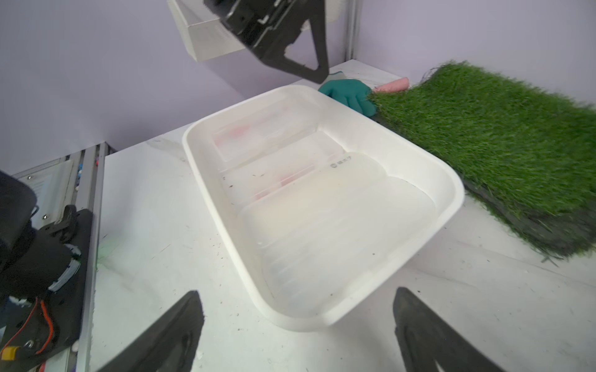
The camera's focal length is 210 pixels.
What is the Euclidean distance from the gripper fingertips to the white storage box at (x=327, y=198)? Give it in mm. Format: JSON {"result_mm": 198}
